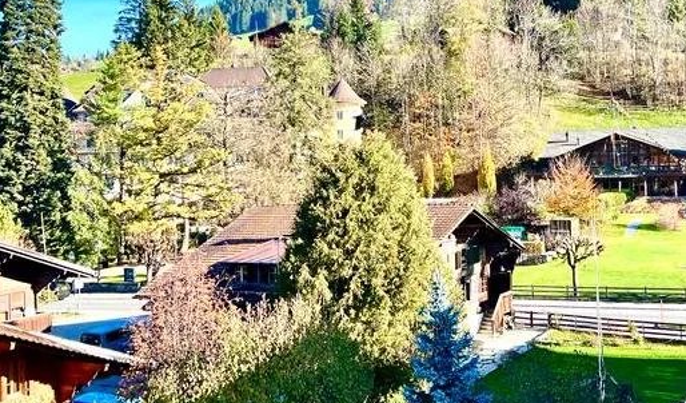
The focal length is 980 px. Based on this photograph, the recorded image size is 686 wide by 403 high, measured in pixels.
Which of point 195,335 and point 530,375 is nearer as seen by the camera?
point 195,335

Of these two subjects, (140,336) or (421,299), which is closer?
(140,336)

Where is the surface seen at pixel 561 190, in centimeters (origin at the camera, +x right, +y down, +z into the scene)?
(1329, -72, 6045)

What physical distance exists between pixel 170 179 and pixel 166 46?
23113 mm

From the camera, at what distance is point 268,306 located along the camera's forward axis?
26.5m

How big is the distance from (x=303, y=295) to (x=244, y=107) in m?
35.4

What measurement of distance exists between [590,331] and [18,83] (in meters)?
35.4

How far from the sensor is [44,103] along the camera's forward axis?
57377 mm

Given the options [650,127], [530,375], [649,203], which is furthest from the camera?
[650,127]

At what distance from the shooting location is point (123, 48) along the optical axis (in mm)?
64100

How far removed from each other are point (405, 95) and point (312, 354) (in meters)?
53.6

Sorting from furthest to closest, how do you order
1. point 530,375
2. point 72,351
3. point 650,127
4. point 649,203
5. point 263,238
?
point 650,127
point 649,203
point 263,238
point 530,375
point 72,351

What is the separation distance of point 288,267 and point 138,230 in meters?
23.4

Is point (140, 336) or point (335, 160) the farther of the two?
point (335, 160)

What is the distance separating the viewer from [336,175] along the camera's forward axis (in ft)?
94.2

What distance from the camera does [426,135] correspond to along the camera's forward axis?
70878 millimetres

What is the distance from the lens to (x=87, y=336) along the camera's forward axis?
3899 centimetres

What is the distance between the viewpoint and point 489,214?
6337 cm

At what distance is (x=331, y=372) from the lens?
21010 mm

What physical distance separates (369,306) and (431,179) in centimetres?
3817

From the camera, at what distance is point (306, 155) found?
61831 millimetres

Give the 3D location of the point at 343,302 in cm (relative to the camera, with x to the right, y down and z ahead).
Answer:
(1, 284, 2795)

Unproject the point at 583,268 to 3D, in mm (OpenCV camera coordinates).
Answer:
(12890, 3580, 53417)
